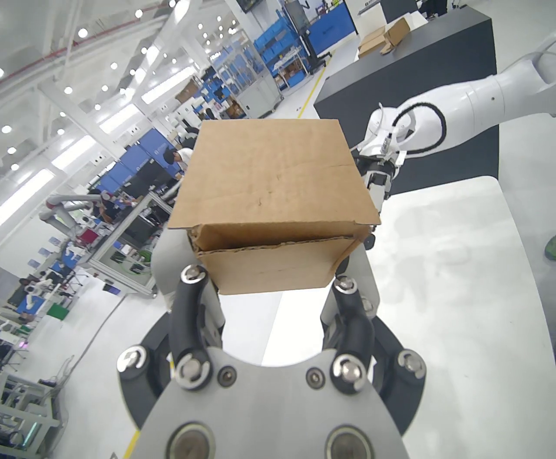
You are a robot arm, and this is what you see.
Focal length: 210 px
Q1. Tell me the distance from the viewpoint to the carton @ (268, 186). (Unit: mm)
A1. 94 mm

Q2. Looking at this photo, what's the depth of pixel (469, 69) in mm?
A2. 728 mm

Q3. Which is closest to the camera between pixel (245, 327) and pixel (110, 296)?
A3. pixel (245, 327)

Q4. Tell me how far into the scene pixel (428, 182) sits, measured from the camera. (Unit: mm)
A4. 1177 mm

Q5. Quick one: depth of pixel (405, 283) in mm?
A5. 496 mm

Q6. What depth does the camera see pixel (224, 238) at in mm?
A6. 89 mm

